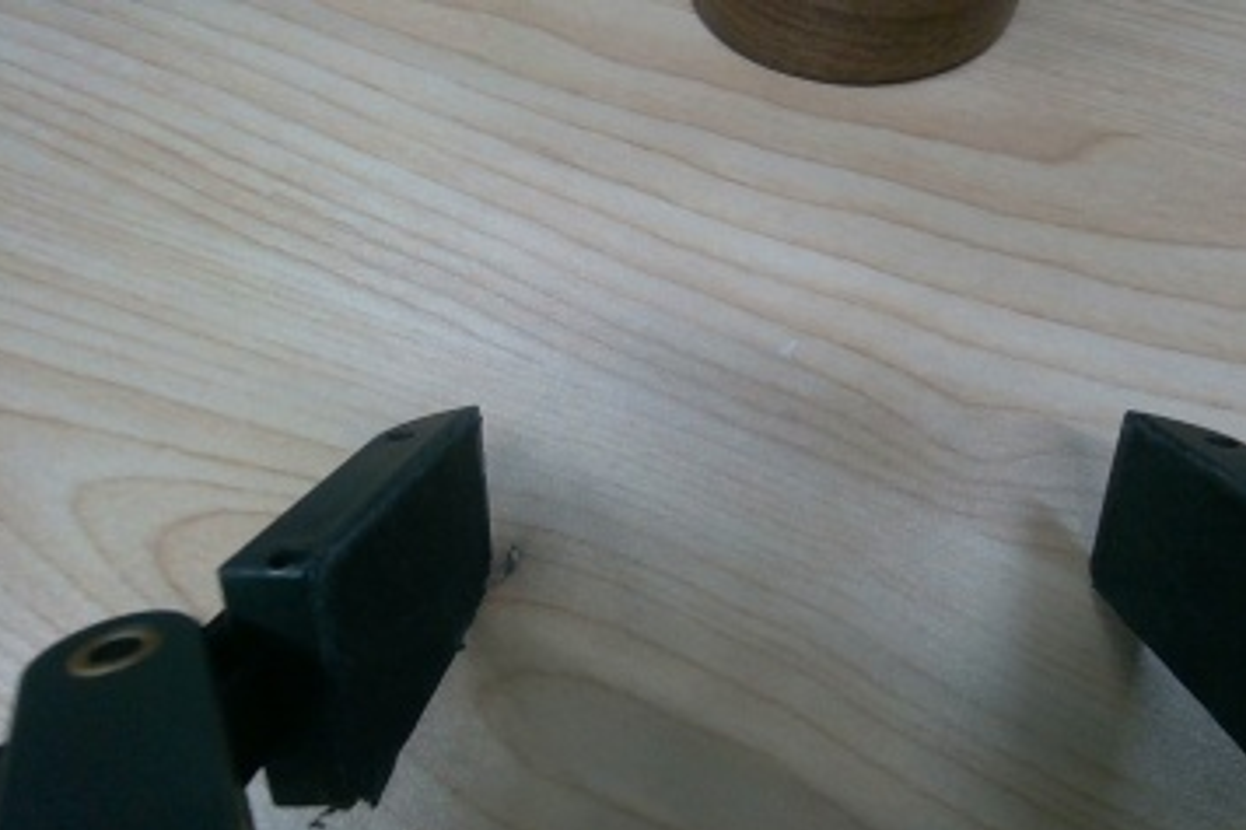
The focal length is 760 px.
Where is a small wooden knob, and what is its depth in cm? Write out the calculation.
Location: (848, 43)
Edges: (729, 42), (988, 42)
Apparent span = 988 - 729 = 259 px
Real span ≈ 4.9 cm
Distance from the camera = focal length * real span / apparent span = 760 * 4.9 / 259 = 14.4 cm
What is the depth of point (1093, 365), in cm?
11.5
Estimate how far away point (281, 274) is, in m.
0.124
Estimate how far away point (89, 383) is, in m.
0.114
